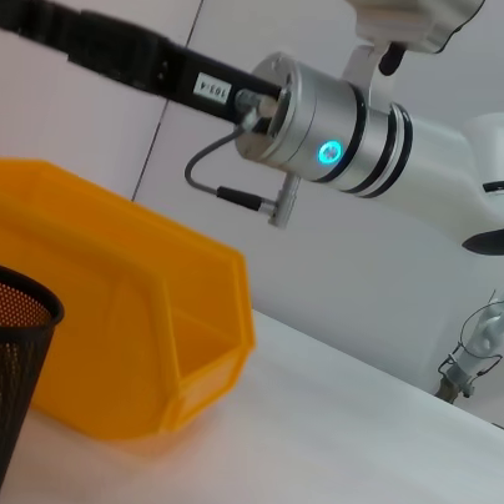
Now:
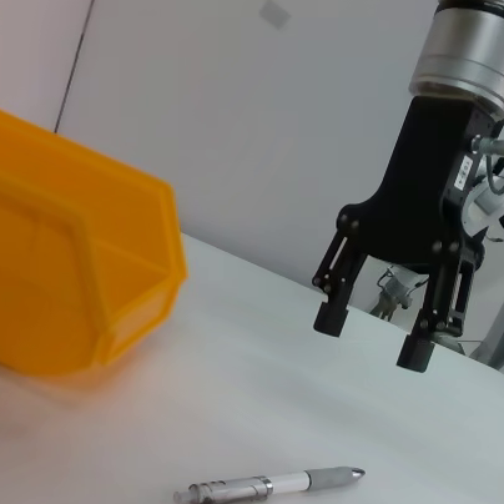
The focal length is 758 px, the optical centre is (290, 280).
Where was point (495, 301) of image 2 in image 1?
out of view
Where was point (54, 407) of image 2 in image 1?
[119, 472]
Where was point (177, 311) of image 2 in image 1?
[242, 382]
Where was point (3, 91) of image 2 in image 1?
[86, 164]
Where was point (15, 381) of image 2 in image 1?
[82, 443]
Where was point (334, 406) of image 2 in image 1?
[402, 489]
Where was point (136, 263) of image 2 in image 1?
[206, 331]
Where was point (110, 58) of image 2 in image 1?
[187, 136]
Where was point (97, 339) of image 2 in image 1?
[167, 404]
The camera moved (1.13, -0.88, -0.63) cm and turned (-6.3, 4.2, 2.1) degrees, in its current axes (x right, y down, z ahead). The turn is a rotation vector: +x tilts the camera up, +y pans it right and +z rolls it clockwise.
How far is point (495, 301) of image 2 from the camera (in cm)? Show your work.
Same point in image 1: out of view, so can't triangulate
Estimated depth ≈ 314.5 cm
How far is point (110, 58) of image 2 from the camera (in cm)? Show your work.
Same point in image 1: (187, 136)
Lens distortion: small
Corrected for the turn = (187, 136) rotated by (6.3, -4.2, -2.1) degrees = (119, 50)
Disparity in x = 119 − 110 = 9 px, too small to triangulate
Estimated depth ≈ 87.5 cm
